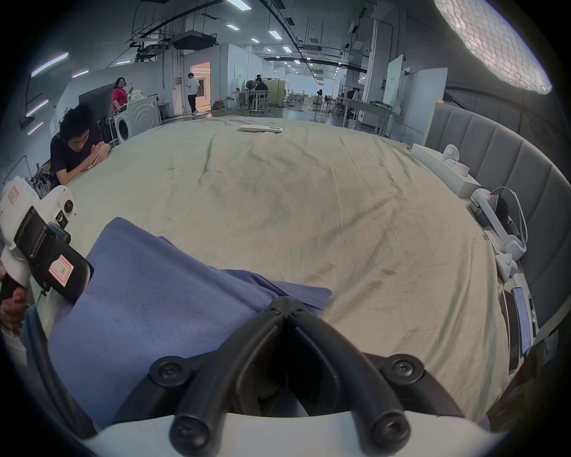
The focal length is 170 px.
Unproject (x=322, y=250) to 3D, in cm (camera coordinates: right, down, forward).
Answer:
(3.8, 2.3, 17.2)

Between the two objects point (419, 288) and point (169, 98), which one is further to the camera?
point (169, 98)

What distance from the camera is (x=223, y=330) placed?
0.307 ft

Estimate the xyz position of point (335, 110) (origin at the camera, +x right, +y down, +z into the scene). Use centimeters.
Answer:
(185.1, -432.9, 506.5)

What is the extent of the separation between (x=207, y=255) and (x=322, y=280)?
4.44 inches

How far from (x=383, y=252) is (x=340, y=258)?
2.31 inches

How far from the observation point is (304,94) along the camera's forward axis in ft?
16.082

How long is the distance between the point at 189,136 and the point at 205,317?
63.9 cm

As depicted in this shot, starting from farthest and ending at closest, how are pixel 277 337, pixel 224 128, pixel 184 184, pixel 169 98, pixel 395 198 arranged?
pixel 169 98, pixel 224 128, pixel 395 198, pixel 184 184, pixel 277 337

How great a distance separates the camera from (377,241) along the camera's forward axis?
18.6 centimetres

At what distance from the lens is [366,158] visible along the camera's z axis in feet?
1.358

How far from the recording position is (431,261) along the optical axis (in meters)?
0.166

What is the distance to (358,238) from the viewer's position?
0.618 feet

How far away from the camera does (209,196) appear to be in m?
0.224

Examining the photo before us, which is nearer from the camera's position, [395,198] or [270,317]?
[270,317]

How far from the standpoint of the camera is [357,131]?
2.524 ft

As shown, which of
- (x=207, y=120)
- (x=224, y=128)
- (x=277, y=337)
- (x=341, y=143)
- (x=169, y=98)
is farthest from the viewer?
(x=169, y=98)

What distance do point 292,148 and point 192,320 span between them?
0.406m

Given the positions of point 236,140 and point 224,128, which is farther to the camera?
point 224,128

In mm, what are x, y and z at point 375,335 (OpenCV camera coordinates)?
(74, 87, 109)

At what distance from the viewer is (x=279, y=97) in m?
5.021

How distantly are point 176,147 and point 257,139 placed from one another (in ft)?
0.807

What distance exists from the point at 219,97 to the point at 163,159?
23.532 feet
